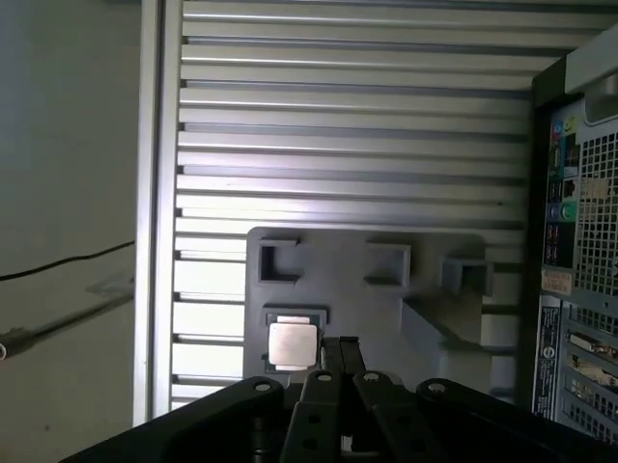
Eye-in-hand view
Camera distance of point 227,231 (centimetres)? 35.5
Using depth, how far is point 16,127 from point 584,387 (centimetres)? 151.7
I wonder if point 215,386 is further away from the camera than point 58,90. No.
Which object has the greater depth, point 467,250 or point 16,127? point 16,127
